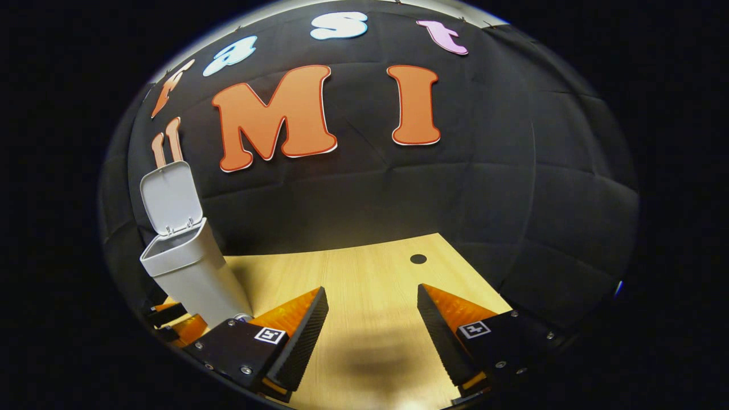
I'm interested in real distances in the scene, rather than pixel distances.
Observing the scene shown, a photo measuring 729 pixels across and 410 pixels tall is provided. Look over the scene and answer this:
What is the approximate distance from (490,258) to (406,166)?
692 mm

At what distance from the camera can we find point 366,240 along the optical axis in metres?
0.622

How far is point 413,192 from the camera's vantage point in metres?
0.548

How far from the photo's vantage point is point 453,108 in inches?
16.61

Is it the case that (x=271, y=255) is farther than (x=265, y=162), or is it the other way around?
(x=271, y=255)

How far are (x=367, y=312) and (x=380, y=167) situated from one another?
432mm

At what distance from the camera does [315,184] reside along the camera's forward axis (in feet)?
1.616

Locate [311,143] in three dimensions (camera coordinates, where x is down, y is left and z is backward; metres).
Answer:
(-0.195, 0.139, -0.429)

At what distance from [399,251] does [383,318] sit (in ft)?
0.914

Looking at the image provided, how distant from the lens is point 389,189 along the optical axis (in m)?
0.533

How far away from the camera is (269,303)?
400 mm

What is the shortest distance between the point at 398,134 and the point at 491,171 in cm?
37.9

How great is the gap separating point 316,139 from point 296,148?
0.058m

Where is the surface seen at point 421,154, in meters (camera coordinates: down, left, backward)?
(-0.182, -0.163, -0.486)

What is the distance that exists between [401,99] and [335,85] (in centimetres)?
18.0

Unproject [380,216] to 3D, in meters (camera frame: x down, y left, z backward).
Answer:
(0.022, -0.048, -0.577)

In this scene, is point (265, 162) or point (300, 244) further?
point (300, 244)

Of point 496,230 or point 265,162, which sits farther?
point 496,230

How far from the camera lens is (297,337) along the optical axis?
0.231 ft

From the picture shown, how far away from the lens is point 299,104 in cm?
36.9

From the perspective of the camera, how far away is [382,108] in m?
0.408
